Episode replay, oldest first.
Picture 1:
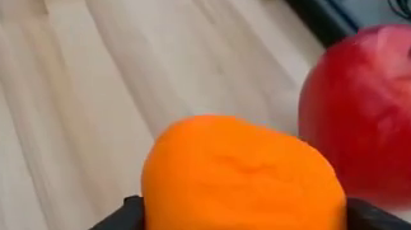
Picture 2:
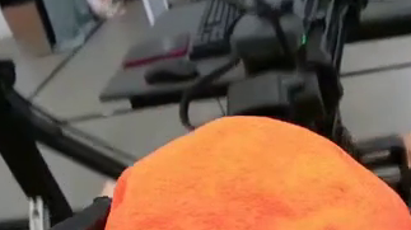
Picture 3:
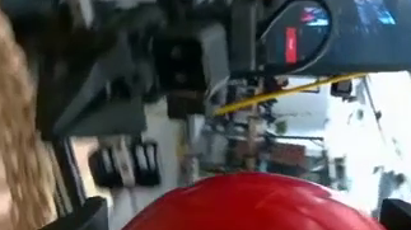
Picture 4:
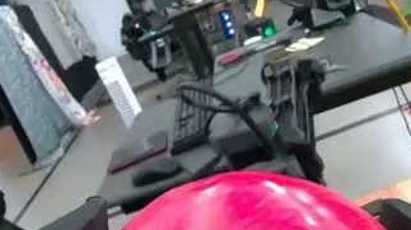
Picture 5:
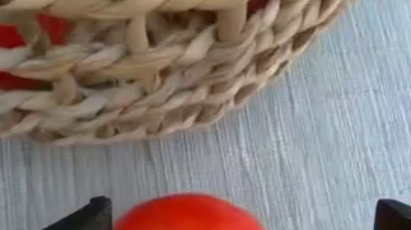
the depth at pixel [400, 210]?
Estimated at 3.7 in.
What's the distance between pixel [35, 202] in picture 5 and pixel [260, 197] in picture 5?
Around 4.0 in, point to point.
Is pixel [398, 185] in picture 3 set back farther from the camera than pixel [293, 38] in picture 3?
Yes
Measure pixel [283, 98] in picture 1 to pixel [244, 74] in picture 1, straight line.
About 1.1 in.
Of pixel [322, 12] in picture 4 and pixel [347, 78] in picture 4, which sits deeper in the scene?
Pixel [322, 12] in picture 4 is deeper.
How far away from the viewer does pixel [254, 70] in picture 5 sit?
Around 5.9 in.
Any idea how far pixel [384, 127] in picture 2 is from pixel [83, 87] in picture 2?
Estimated: 91.6 in.
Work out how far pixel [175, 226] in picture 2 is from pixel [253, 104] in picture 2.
They're about 8.8 in apart.
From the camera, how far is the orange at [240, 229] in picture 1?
I'd say 3.4 in.
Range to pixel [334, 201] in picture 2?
I'd estimate 3.1 in.
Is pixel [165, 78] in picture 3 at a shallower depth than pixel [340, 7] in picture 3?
Yes
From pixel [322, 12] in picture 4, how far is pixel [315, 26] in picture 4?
Roughly 1.9 in.
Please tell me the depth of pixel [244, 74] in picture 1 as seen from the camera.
9.6 in, roughly.
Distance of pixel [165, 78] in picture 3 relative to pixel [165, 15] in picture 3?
About 2.5 in apart.
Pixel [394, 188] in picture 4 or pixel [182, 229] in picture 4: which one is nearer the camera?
Pixel [182, 229] in picture 4, it seems.
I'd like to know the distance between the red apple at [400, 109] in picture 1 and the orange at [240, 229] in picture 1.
Roughly 3.7 in.
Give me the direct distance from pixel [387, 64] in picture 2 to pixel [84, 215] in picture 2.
Just about 108.2 in.
